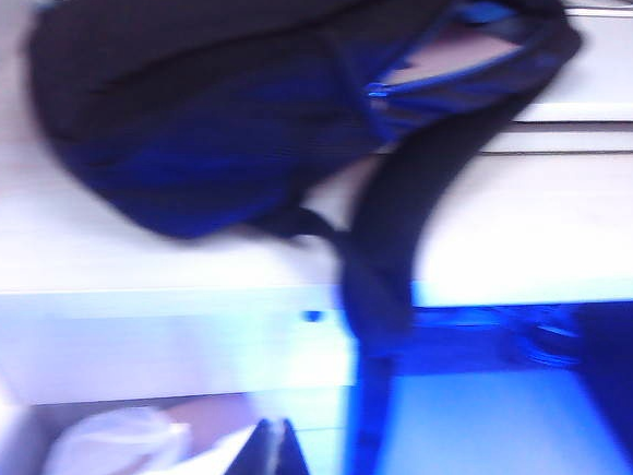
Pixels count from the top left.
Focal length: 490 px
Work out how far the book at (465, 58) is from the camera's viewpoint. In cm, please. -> 37.4 centimetres
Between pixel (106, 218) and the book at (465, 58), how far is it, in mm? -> 292 millimetres
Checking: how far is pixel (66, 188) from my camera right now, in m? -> 0.389 metres
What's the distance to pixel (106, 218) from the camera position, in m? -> 0.362 metres
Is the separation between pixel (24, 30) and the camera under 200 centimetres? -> yes
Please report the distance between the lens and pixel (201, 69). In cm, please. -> 30.4 centimetres
